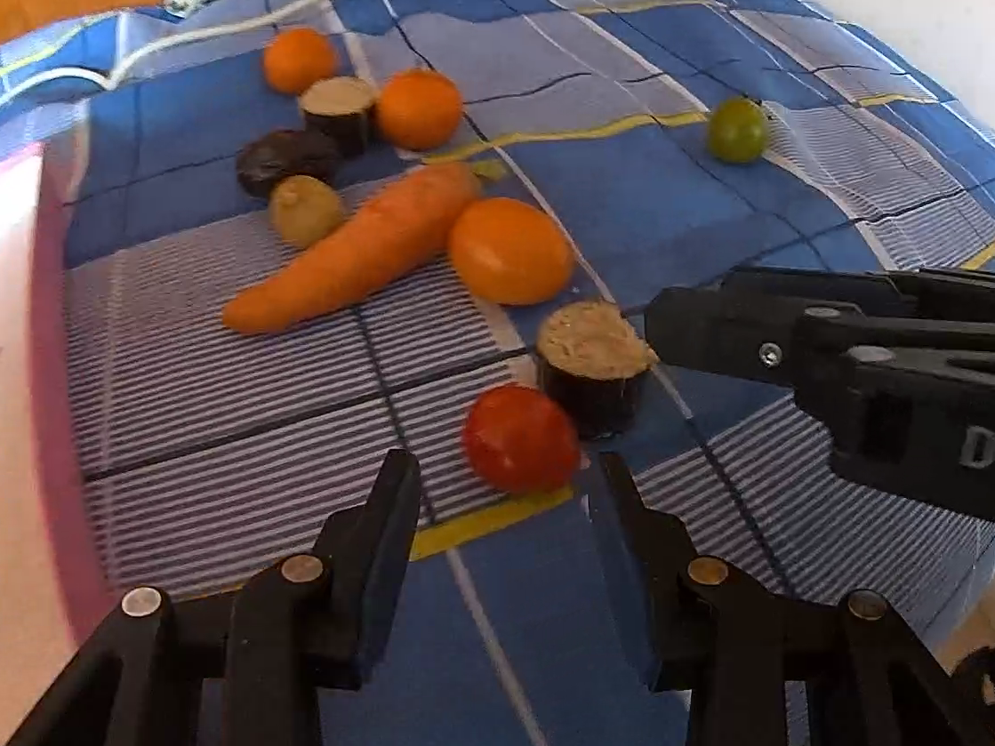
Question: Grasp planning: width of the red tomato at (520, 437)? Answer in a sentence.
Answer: My estimate is 2.6 centimetres.

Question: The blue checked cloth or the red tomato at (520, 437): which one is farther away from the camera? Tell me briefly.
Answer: the blue checked cloth

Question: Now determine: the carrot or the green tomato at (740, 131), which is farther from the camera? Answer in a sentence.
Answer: The more distant is the green tomato.

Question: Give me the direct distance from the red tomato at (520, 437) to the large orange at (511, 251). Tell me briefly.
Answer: Around 6.2 centimetres.

